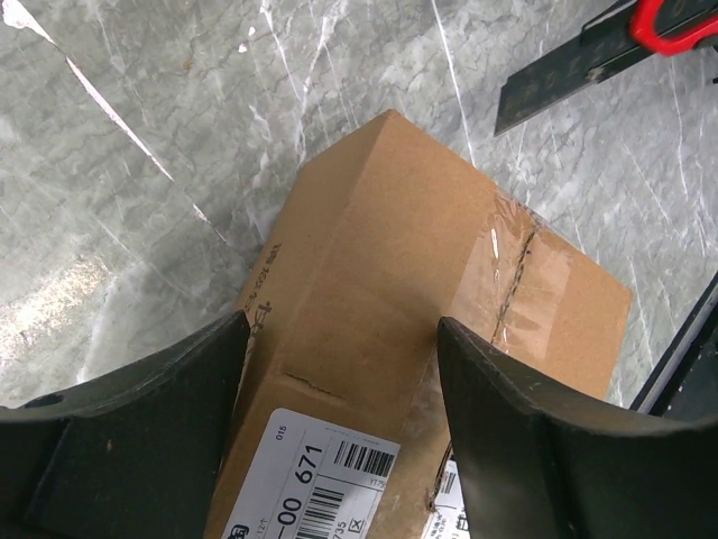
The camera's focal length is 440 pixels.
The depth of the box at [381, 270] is 14.2 cm.
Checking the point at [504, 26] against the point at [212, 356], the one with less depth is the point at [212, 356].
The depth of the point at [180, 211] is 20.5 cm.
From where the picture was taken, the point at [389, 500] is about 14.4 cm away.
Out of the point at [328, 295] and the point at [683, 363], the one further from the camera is the point at [683, 363].
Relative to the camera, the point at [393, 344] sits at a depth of 14.4 cm.
